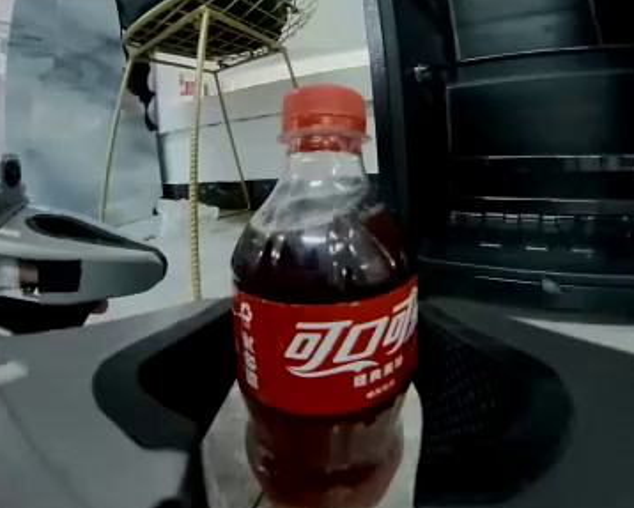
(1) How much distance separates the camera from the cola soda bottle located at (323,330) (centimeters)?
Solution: Around 6.8cm
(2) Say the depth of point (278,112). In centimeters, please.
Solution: Around 69.4cm
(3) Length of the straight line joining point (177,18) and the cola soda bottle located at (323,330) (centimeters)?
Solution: Around 53.1cm
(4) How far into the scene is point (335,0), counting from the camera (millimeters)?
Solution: Around 668mm
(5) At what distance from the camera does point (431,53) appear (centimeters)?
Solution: Around 27.8cm
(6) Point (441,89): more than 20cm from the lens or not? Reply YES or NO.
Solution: YES
